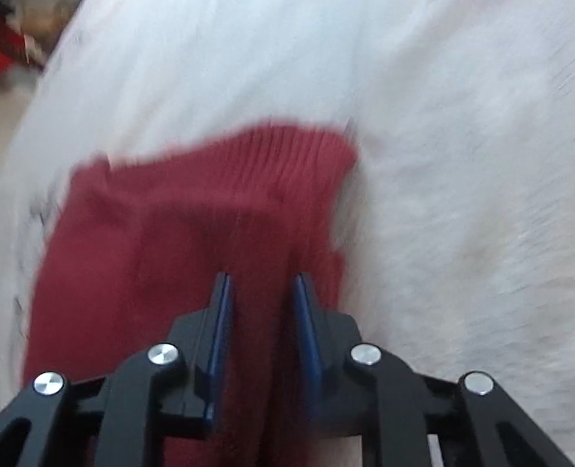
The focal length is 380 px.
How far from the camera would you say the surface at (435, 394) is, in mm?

78

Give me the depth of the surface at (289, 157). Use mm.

178

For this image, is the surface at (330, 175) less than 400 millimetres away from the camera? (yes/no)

Yes

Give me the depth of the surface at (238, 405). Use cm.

12.9

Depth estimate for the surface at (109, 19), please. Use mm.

527

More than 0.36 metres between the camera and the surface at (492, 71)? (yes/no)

No

